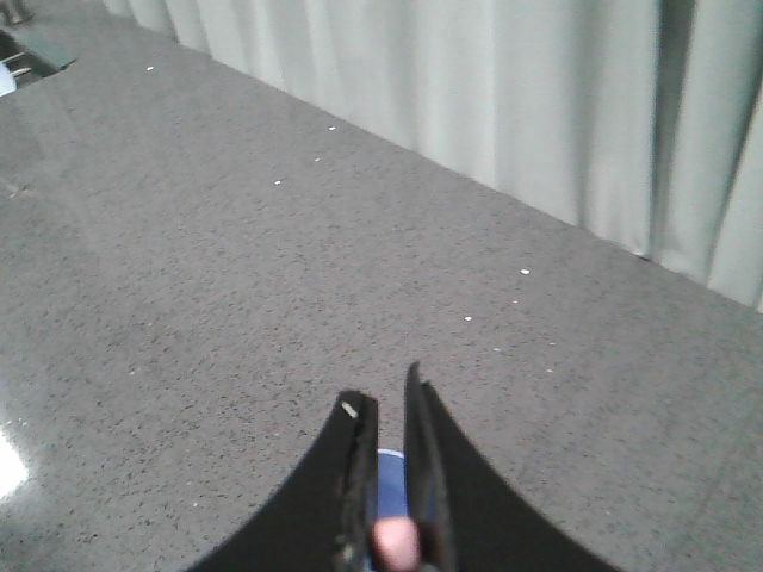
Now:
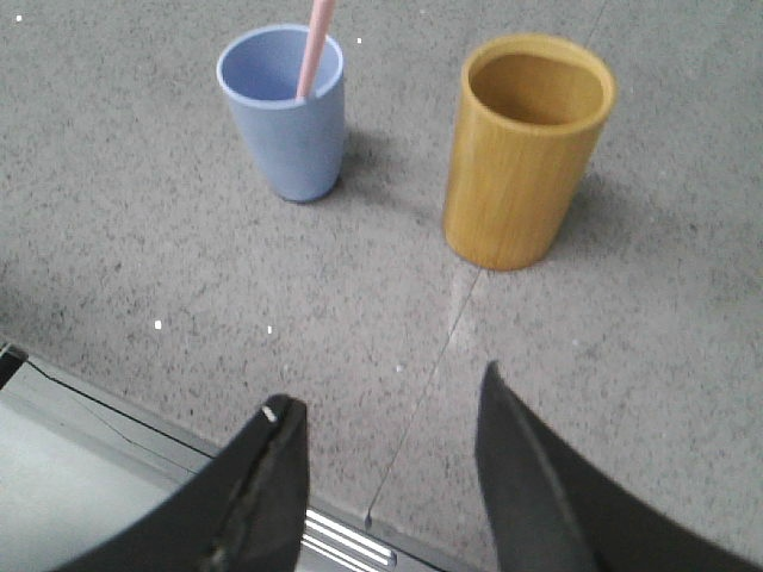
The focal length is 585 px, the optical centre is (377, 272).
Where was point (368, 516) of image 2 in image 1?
out of view
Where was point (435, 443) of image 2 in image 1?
out of view
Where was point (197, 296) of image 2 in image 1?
out of view
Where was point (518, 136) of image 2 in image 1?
out of view
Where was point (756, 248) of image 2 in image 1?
out of view
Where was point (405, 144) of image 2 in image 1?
hidden
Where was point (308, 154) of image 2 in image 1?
out of view
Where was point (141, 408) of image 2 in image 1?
out of view
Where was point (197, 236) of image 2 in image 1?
out of view
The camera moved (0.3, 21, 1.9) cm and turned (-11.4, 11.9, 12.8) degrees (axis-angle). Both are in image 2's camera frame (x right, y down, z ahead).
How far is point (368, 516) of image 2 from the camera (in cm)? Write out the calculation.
Match in image 1: out of view, so can't triangulate
Depth by eye ≈ 32.1 cm
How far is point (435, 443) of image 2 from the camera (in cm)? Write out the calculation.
Match in image 1: out of view, so can't triangulate
Depth by eye ≈ 34.1 cm
